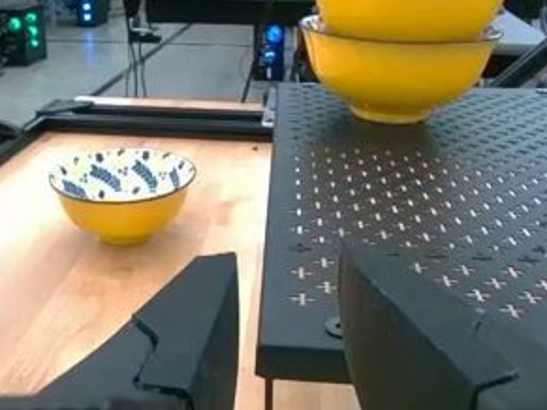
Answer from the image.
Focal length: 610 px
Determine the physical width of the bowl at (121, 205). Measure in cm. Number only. 9.8
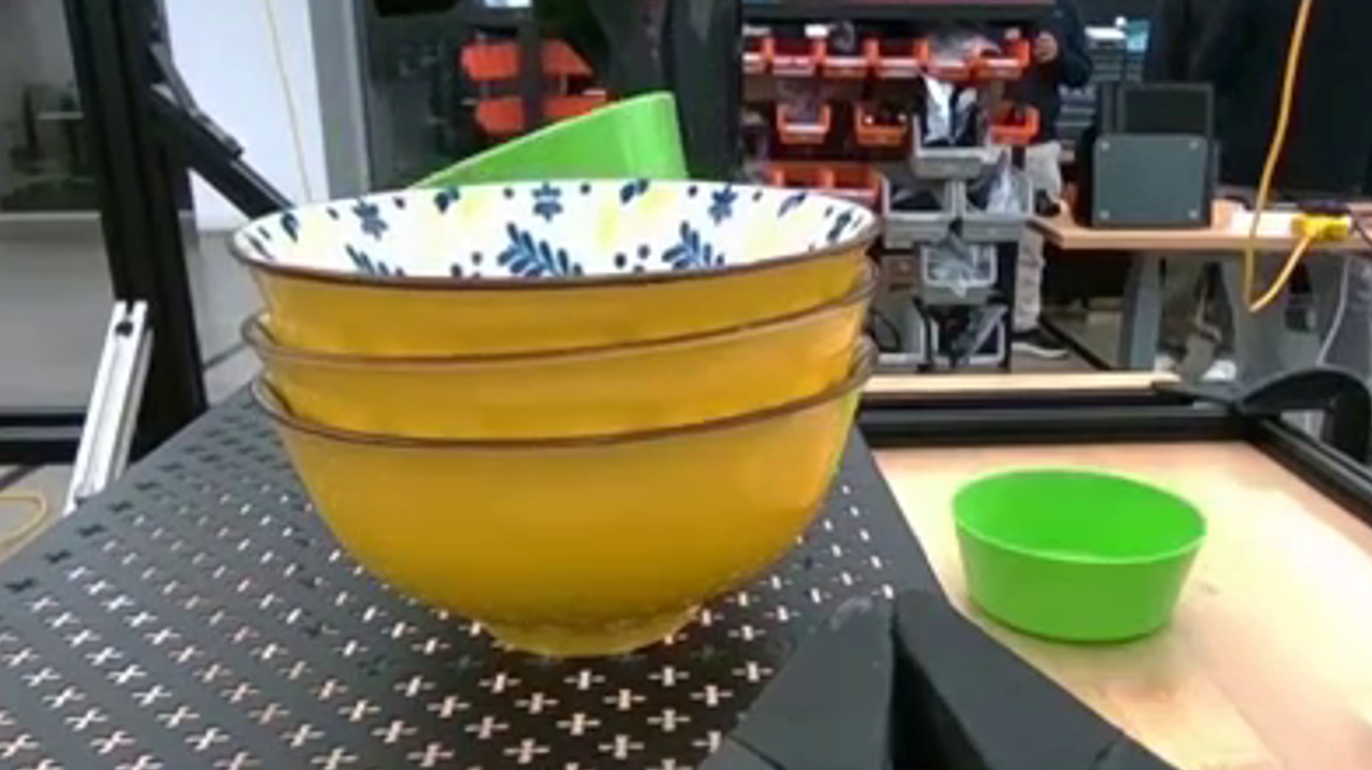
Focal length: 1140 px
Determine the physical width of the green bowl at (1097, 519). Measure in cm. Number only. 10.4
